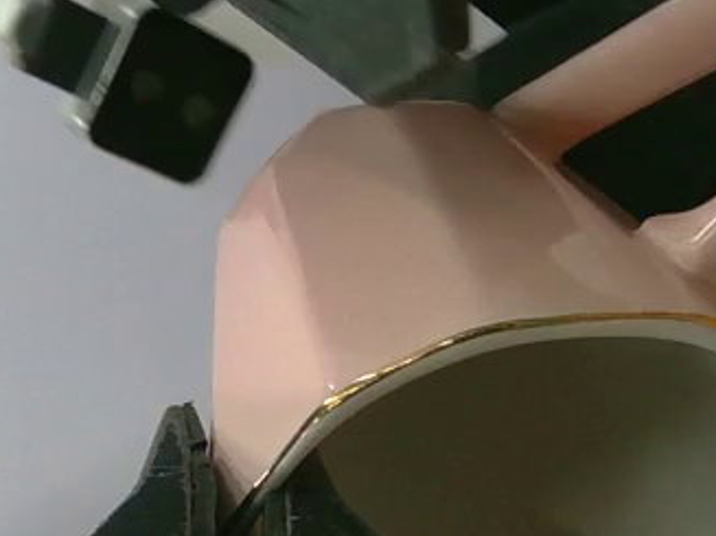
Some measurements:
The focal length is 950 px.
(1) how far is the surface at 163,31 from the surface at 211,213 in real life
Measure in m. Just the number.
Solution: 0.36
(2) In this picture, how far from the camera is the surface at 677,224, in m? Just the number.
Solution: 0.12
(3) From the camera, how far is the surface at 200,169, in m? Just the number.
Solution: 0.27
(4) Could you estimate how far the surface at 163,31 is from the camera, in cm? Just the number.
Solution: 25
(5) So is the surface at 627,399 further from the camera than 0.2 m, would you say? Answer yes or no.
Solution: No
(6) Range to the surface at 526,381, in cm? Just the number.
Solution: 16
